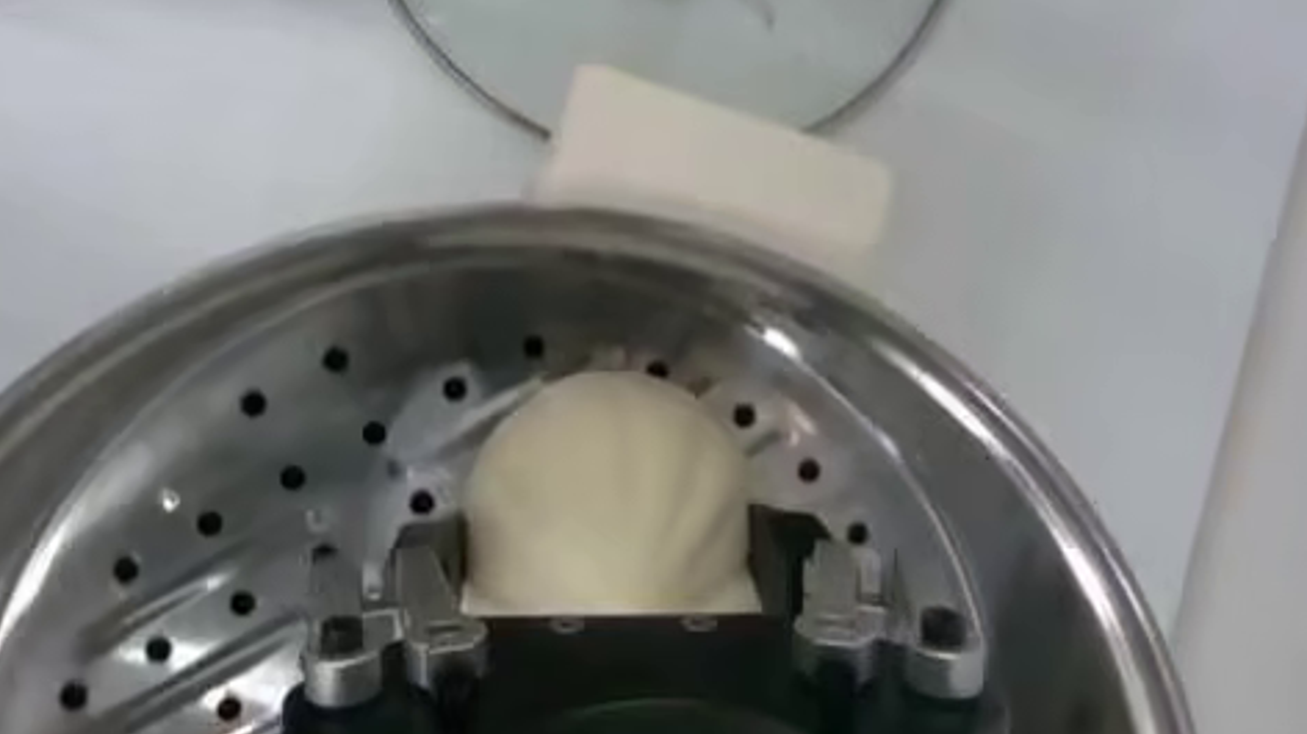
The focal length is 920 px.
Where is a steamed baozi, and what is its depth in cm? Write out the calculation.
Position in the image: (599, 488)
Edge pixels: (466, 494), (749, 494)
Apparent span = 749 - 466 = 283 px
True span ≈ 7.1 cm
Distance from the camera = focal length * true span / apparent span = 920 * 7.1 / 283 = 23.1 cm
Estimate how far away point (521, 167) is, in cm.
39.5
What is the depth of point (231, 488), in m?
0.245
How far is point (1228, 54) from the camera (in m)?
0.424
